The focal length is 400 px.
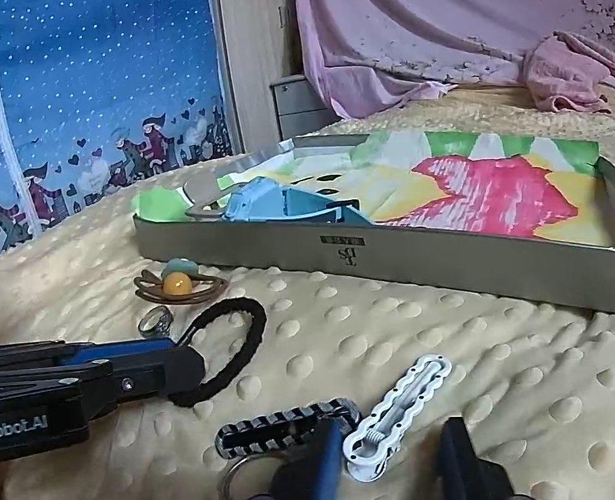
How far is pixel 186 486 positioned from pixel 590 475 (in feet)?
0.426

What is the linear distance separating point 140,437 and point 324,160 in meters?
0.362

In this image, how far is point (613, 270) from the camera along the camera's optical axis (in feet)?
0.448

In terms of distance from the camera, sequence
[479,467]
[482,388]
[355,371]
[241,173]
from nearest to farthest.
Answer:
[479,467] → [482,388] → [355,371] → [241,173]

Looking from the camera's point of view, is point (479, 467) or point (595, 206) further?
point (595, 206)

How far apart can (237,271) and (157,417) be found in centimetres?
10.6

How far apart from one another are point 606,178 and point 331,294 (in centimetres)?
28.3

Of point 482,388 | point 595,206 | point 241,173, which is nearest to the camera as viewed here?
point 482,388

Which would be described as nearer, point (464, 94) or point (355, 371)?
point (355, 371)

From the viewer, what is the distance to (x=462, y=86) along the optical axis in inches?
45.43

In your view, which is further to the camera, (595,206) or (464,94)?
(464,94)

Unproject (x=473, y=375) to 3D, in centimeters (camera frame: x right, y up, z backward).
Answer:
(5.8, -4.3, -12.6)

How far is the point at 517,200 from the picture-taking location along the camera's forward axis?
288mm

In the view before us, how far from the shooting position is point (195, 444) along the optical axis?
131 millimetres

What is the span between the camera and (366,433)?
0.362ft

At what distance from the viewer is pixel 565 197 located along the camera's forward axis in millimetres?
281

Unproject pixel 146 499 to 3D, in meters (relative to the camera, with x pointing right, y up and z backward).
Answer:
(-0.062, -0.083, -0.113)

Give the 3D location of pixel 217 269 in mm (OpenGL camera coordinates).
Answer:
(-57, -11, -247)

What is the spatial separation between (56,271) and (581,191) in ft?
1.467

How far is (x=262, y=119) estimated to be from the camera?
4.939 ft

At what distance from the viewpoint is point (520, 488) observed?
3.19 inches

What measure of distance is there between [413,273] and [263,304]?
0.241ft

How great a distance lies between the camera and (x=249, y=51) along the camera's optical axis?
1.391 metres
